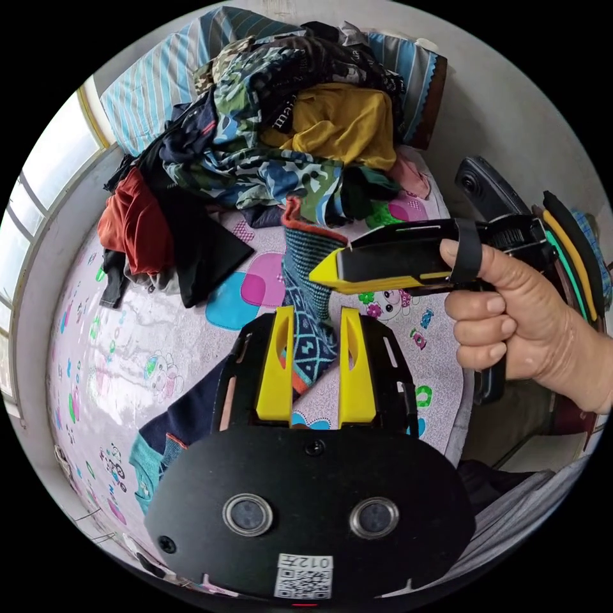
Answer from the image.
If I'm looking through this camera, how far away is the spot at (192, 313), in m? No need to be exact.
Approx. 0.33 metres.
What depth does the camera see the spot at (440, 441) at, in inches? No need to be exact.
Approx. 8 inches.
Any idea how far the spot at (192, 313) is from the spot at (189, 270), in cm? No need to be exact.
Approx. 10 centimetres.
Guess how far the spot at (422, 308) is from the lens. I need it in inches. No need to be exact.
Approx. 12 inches.
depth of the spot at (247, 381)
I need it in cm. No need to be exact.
Approx. 7 centimetres.
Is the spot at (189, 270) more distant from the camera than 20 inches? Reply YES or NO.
NO.
